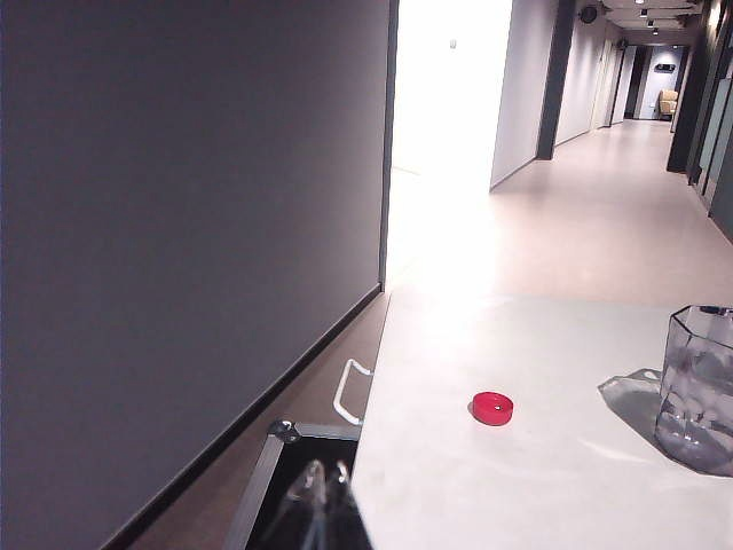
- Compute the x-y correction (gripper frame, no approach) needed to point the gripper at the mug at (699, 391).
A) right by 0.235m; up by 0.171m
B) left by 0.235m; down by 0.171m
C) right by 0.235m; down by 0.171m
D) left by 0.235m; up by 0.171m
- C
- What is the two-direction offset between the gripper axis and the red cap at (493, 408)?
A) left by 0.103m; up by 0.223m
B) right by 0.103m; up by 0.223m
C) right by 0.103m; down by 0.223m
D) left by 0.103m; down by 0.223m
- C
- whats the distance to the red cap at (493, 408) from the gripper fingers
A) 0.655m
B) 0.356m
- B
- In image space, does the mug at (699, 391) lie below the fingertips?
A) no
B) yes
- A
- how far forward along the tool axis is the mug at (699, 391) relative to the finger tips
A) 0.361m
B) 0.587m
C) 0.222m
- C
